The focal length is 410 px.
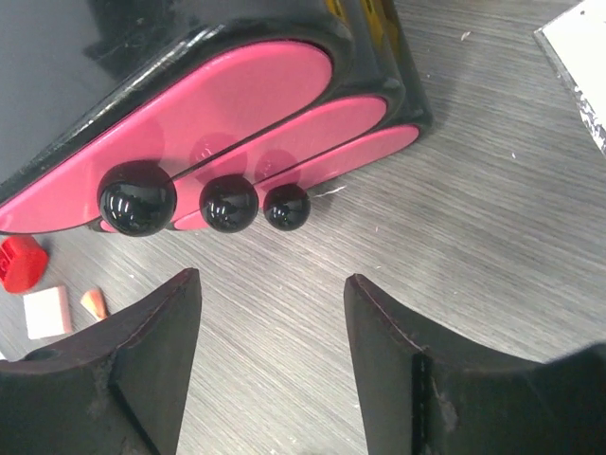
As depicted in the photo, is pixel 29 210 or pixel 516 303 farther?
pixel 516 303

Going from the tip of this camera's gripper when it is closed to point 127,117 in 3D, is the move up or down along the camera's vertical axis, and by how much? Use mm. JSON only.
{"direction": "up", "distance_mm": 52}

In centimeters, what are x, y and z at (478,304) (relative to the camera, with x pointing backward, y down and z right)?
(-24.1, 4.5, 10.1)

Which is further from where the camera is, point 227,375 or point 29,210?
point 227,375

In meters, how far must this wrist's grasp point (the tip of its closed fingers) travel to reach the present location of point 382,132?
0.106

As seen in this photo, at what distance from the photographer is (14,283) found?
43.3cm

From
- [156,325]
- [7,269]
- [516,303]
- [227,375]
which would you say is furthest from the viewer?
[7,269]

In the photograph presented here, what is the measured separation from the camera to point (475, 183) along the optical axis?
0.242 meters

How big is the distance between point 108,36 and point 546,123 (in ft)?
0.708

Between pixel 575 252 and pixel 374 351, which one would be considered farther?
pixel 575 252

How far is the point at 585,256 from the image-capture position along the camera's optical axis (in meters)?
0.217

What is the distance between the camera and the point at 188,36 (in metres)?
0.101

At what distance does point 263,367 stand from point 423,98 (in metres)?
0.220

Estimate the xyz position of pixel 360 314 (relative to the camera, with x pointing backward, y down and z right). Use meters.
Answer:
(-0.124, 0.026, 0.017)

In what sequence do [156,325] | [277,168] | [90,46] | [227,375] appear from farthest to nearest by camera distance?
[227,375] > [277,168] > [90,46] > [156,325]

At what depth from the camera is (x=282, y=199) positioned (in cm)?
23.6

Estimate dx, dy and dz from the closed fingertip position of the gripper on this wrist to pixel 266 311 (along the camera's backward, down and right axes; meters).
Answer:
(-0.162, 0.044, -0.016)

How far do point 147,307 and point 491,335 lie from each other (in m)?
0.204

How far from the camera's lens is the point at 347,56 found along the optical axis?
0.127 metres

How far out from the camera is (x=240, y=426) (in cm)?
32.4

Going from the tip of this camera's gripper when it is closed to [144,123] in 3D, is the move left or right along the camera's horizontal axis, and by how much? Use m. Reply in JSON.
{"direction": "left", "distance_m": 0.036}

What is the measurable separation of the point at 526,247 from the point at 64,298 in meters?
0.441

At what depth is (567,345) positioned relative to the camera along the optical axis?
0.221 meters

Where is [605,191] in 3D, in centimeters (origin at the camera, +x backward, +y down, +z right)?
(-21.3, -1.8, 15.2)

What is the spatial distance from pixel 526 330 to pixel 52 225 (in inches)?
9.71

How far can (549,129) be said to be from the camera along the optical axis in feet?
0.736

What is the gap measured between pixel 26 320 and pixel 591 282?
0.563 meters
